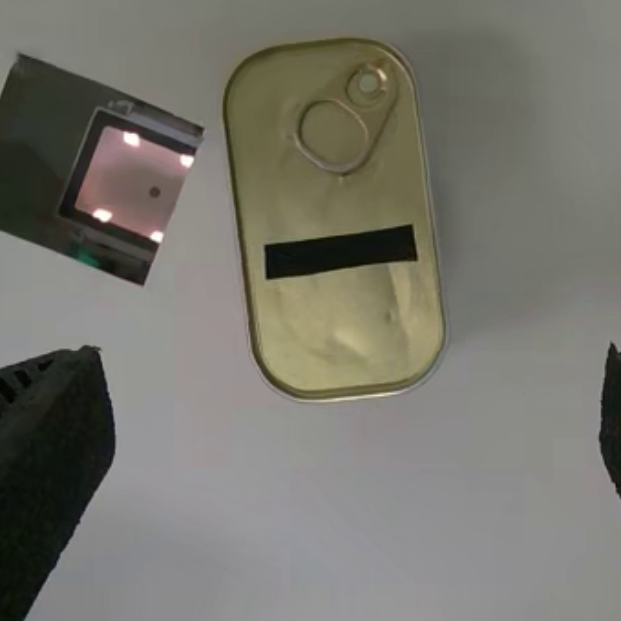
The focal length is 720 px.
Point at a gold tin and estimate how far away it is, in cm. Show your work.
Position in the image: (327, 165)
Edge pixels: (312, 42), (356, 397)
Size in pixels = √((356 − 312)² + (397 − 42)²) = 358 px
True size ≈ 9.9 cm
Depth = focal length × true size ÷ size in pixels = 720 × 9.9 ÷ 358 = 19.9 cm
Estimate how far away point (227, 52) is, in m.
0.245
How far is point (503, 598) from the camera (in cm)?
25.3
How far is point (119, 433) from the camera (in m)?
0.250
